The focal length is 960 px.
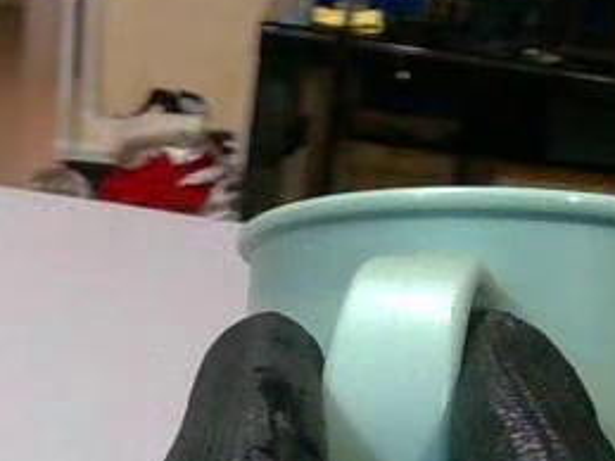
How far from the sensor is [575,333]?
0.105 meters

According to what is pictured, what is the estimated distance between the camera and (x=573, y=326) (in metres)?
0.105

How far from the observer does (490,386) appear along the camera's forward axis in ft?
0.252

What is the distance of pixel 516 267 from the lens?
10.6 cm

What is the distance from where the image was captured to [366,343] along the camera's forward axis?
86 millimetres

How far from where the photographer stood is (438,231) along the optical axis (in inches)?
4.28

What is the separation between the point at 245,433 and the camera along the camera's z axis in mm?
70

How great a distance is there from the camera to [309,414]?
2.98 inches

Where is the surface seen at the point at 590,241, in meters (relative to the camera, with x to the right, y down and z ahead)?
(0.031, 0.001, 0.108)

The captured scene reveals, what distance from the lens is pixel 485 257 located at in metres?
0.106

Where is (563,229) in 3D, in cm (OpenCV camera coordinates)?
(2.8, 0.0, 10.8)
